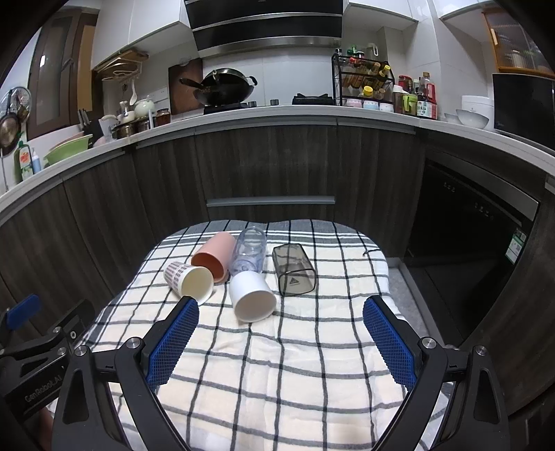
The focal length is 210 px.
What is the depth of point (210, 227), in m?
0.610
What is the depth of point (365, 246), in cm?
48.6
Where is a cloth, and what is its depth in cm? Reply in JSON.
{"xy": [303, 378], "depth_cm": 23.7}
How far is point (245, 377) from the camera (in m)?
0.239
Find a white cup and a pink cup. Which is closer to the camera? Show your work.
White cup: at (253, 299), depth: about 30.5 cm
Pink cup: at (214, 254), depth: about 38.1 cm
Compare the depths: 30.5 < 38.1
Closer: white cup
